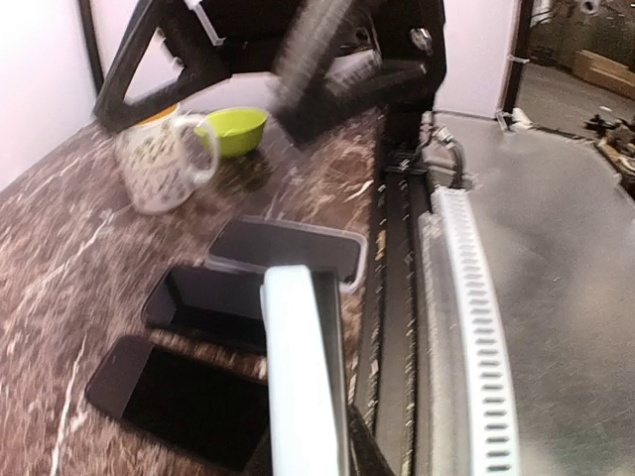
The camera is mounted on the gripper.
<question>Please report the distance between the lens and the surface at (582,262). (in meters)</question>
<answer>0.317</answer>
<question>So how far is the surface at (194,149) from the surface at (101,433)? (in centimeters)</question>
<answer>46.1</answer>
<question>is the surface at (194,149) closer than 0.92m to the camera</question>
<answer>yes</answer>
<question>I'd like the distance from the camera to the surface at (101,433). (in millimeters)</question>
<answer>195</answer>
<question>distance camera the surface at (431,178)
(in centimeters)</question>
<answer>45.0</answer>
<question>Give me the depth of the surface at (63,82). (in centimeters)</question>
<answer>63.3</answer>
